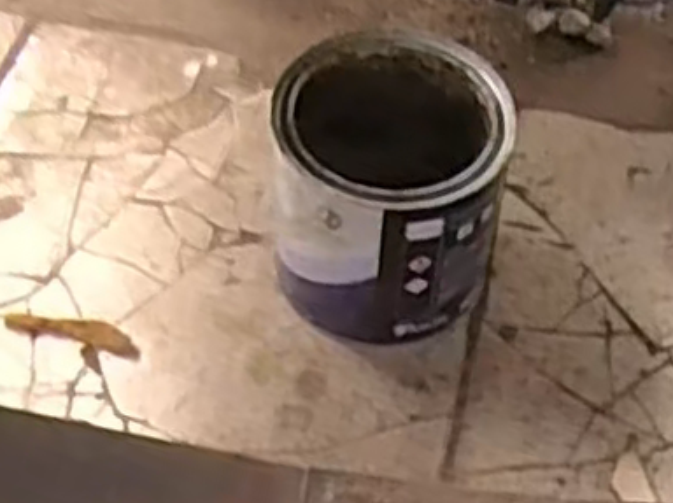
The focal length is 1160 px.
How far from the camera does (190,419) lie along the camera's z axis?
2.416ft

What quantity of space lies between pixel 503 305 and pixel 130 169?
28.1 cm

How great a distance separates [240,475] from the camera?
17.60 inches

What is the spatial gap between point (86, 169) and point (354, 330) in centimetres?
23.0

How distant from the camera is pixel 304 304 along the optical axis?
2.527 ft

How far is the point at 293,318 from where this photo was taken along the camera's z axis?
2.553 ft

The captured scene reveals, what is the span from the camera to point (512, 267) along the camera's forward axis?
2.635ft

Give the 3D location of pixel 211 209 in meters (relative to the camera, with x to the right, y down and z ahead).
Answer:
(-0.087, -0.029, 0.824)

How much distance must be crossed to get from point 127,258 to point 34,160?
0.106 m

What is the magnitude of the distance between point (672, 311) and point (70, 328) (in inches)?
15.92

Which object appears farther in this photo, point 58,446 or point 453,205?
point 453,205

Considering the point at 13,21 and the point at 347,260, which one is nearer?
the point at 347,260

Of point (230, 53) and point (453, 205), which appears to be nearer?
point (453, 205)

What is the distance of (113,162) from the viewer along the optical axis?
84.1 centimetres

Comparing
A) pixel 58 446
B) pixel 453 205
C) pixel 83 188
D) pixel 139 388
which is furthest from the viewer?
pixel 83 188

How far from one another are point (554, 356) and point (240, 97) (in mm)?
308

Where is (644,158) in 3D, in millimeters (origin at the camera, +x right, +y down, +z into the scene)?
(231, -70, 860)

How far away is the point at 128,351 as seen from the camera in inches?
29.91

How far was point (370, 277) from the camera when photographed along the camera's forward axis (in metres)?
0.699

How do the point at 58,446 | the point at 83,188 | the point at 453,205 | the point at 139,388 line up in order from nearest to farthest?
the point at 58,446 → the point at 453,205 → the point at 139,388 → the point at 83,188

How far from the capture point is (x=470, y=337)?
779 millimetres

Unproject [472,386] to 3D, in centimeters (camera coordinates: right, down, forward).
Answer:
(8.9, 8.9, 75.8)

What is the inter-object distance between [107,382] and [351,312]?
16.0cm
